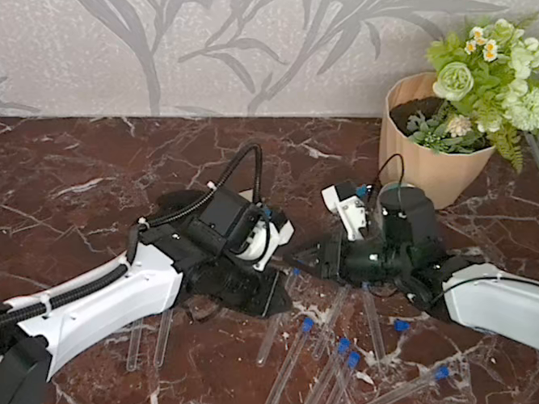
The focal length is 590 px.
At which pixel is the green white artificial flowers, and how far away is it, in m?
(483, 104), 0.882 m
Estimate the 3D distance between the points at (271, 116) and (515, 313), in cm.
75.2
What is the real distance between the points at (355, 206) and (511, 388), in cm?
36.1
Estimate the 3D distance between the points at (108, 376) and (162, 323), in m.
0.111
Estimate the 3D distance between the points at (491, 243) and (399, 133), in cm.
27.6
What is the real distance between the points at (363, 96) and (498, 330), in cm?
71.2
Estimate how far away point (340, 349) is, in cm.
91.1
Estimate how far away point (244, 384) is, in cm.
88.8
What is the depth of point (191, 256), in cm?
62.9
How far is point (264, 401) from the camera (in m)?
0.862
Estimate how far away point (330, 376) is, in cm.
88.8
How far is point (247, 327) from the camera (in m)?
0.942
